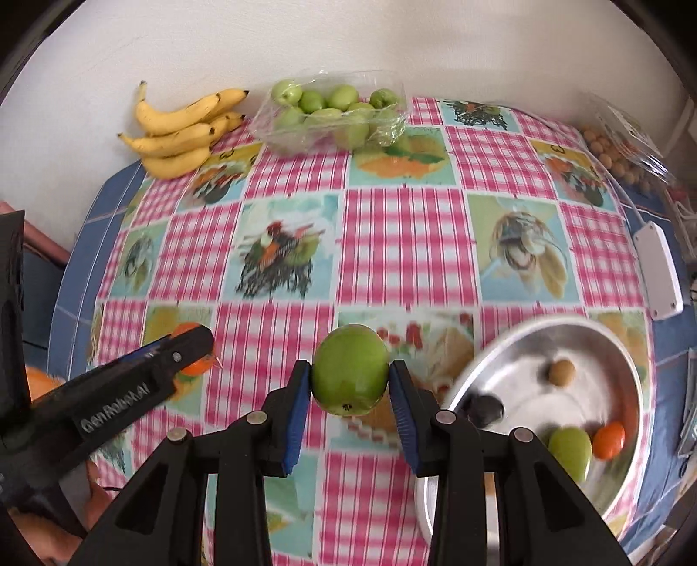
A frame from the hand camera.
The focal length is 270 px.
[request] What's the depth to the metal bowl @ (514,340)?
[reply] 164 millimeters
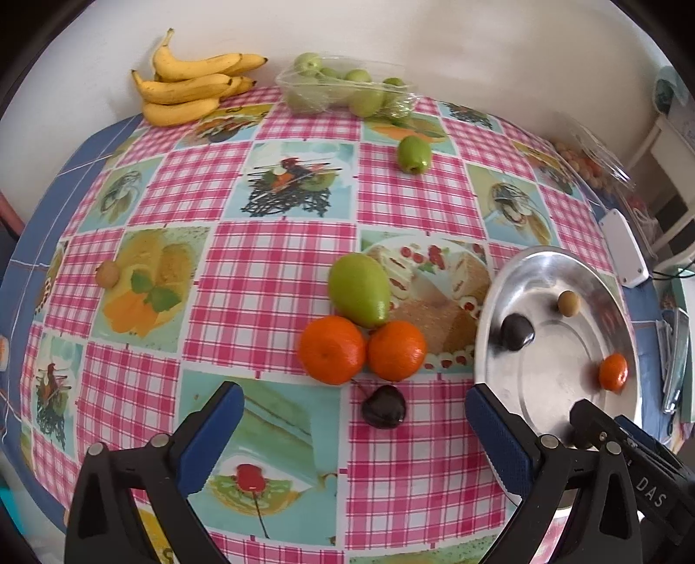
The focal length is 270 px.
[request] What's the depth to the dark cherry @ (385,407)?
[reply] 146 millimeters
